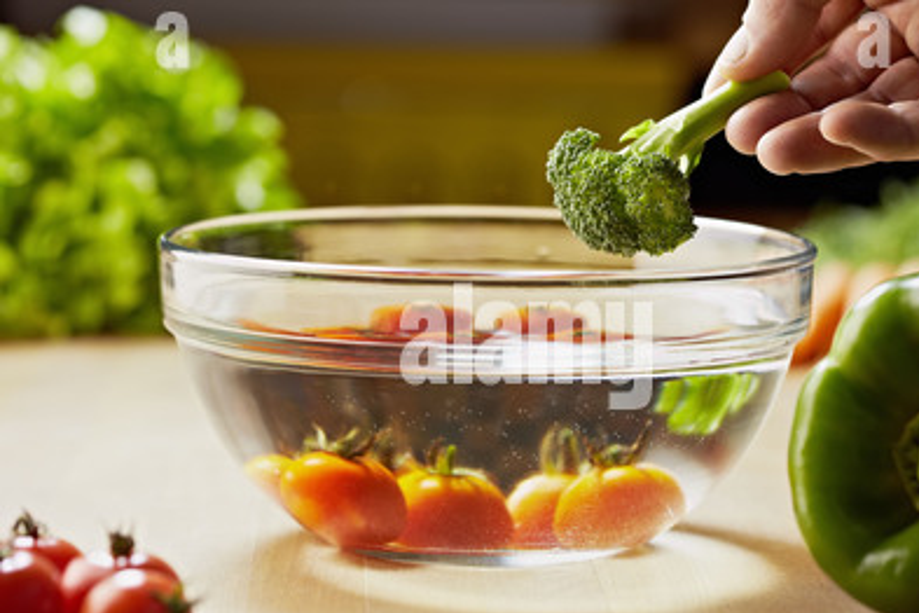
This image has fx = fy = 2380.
The direct distance between the cherry tomato at (x=618, y=501) and the red tomato at (x=344, y=499) works out to 8 cm.
The glass bowl at (x=480, y=370) has a depth from the camera of 68 cm.
The broccoli floret at (x=644, y=174) lies at a distance from the glass bowl at (x=480, y=370) of about 8 cm.
In the real scene, the spot at pixel (x=230, y=417) and the spot at pixel (x=712, y=434) are separated by 15 cm, point to point.
Seen from the camera, the cherry tomato at (x=618, y=501) lies at a depth of 70 cm.
The spot at pixel (x=574, y=576) and the spot at pixel (x=541, y=448) are 5 cm apart.
The distance between the lens and the broccoli floret is 69 cm.
The red tomato at (x=344, y=499) appears at a camera distance of 70 cm.
